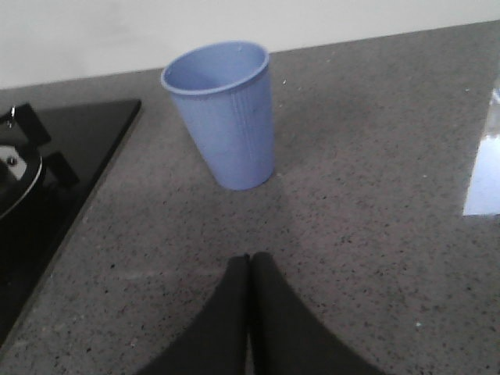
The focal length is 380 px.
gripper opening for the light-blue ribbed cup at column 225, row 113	7 cm.
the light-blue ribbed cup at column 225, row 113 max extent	12 cm.
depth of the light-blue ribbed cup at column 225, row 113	27 cm.
